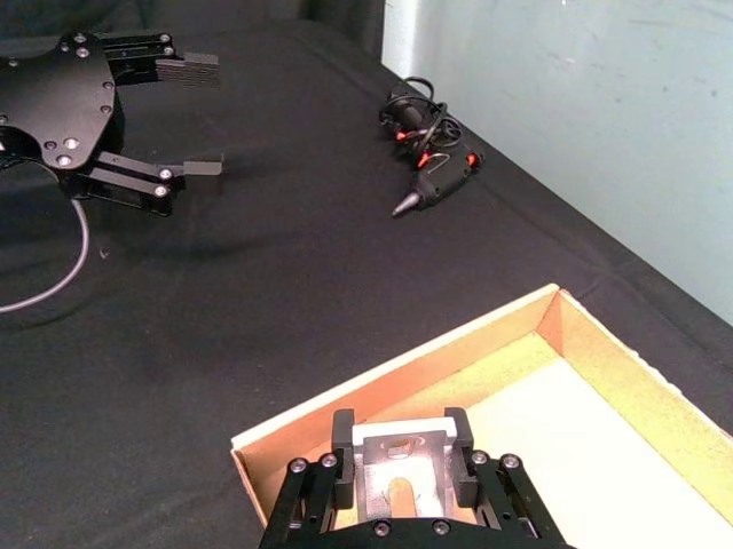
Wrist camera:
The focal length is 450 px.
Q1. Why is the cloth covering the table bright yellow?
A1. It isn't yellow; the cloth is black.

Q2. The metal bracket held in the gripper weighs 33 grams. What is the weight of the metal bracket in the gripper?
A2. 33 grams.

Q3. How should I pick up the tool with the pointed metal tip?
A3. By its handle, avoiding the tip, which may be hot.

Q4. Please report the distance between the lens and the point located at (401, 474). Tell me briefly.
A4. Close to 6.0in.

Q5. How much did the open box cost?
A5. Can't tell the price from the photo.

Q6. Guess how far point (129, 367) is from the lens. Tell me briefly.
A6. Somewhere near 9.8in.

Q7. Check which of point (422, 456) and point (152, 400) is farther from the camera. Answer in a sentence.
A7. Point (152, 400) is deeper.

